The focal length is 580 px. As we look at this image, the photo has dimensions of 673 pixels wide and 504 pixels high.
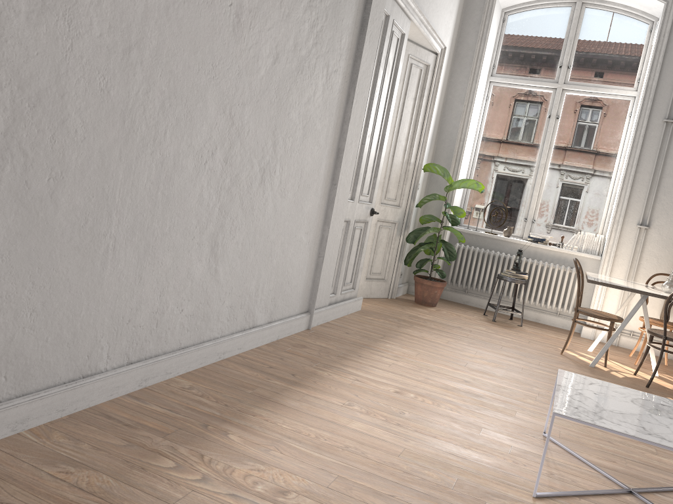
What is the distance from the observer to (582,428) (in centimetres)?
354

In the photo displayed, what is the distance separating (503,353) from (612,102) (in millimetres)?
3709

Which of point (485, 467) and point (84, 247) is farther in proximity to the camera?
point (485, 467)

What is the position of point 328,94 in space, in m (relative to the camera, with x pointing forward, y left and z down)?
(4.16, 0.06, -1.16)

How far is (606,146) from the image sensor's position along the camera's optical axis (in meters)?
6.98

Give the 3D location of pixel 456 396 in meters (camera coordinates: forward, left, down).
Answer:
(3.70, -0.76, 0.89)

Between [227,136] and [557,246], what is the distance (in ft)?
17.0

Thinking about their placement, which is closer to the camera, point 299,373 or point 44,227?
point 44,227

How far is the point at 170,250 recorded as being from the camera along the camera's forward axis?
2.91 metres

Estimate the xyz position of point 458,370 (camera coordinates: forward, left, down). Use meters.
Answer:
(4.31, -0.90, 0.84)

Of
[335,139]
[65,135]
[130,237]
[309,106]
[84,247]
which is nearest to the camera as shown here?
[65,135]

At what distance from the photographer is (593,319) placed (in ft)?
21.8

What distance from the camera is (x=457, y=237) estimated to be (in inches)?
269

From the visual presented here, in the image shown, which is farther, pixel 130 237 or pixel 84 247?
pixel 130 237

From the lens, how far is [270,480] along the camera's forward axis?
7.40 ft

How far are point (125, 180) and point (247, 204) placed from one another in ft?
3.39

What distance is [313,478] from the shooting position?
233 cm

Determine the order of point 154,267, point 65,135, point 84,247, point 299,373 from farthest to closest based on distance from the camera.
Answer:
point 299,373, point 154,267, point 84,247, point 65,135

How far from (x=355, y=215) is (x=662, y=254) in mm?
3567

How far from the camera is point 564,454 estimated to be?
3083mm

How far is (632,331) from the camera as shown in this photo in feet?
21.3

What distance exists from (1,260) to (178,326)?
1166 millimetres

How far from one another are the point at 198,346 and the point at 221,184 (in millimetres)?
926
